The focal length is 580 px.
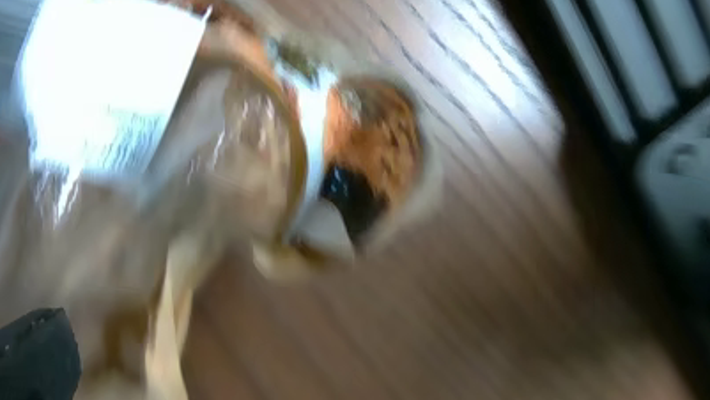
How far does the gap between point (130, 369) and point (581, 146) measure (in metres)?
0.170

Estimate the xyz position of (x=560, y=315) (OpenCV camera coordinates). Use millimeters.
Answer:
(84, 47, 229)

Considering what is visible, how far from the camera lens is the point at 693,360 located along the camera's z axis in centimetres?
25.6

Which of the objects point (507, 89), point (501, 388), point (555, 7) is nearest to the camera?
point (555, 7)

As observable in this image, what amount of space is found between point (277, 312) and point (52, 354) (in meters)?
0.107

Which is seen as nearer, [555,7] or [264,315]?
[555,7]

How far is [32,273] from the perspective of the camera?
0.560 ft

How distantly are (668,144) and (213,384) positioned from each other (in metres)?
0.174

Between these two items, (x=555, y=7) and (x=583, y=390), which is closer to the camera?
(x=555, y=7)

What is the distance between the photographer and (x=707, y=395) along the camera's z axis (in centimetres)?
26.5

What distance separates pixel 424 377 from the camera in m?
0.221

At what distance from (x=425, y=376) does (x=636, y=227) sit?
4.00 inches

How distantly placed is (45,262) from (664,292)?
0.756 feet

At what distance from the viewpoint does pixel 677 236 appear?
199 millimetres

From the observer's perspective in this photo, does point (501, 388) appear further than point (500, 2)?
Yes

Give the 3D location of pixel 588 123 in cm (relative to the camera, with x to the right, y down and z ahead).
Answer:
(8.5, -2.8, 19.9)

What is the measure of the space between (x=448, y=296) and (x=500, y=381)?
0.047 metres

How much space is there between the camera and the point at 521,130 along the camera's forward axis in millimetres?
202

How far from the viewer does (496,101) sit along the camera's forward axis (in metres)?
0.196

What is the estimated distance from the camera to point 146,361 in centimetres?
18.5

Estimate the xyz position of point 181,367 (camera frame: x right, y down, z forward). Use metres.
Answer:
(-0.055, 0.053, 0.198)

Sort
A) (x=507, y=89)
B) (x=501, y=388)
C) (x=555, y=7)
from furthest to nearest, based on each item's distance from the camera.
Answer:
(x=501, y=388)
(x=507, y=89)
(x=555, y=7)

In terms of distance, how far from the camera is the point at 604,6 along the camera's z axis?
0.172m
